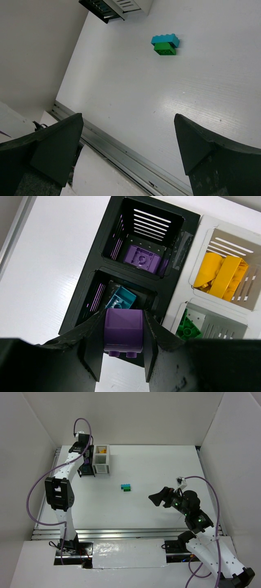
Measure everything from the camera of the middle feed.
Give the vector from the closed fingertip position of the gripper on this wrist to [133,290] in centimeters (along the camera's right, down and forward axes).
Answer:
(1.1, -2.5, 13.4)

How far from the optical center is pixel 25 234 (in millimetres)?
320

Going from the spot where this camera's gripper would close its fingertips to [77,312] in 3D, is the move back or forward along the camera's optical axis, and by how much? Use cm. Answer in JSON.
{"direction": "forward", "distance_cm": 3.3}

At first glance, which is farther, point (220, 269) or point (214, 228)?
point (220, 269)

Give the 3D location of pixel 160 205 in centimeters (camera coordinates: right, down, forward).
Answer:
(3.5, -10.4, 18.5)

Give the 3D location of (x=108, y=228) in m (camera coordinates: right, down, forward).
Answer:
(-0.025, -0.077, 0.185)

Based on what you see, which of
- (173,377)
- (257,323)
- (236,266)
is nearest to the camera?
(173,377)

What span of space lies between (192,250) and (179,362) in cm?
16.5

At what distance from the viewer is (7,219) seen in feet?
1.118

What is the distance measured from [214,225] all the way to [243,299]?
9.9 centimetres

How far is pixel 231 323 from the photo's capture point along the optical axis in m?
0.203

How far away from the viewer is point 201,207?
12.35 inches

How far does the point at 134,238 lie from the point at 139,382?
0.877 feet

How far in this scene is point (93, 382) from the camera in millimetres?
97

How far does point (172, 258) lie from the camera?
7.18 inches

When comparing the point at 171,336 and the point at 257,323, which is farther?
the point at 257,323

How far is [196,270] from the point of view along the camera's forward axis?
0.592 ft

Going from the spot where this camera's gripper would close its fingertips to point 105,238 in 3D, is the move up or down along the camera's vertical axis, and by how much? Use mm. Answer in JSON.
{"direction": "up", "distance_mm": 82}

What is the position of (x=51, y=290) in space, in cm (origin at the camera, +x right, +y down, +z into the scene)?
(-15.5, -1.0, 31.5)

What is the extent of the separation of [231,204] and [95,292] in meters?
0.315

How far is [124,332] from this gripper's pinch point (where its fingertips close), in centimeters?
2.4

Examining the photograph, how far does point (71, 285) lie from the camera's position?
314mm

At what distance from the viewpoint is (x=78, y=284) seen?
0.603ft

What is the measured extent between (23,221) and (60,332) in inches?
11.44

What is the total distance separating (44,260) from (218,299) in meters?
0.311

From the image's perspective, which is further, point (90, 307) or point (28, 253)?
point (28, 253)

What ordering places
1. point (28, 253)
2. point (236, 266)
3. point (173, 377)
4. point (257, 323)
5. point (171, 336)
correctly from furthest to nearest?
point (28, 253) → point (236, 266) → point (257, 323) → point (171, 336) → point (173, 377)
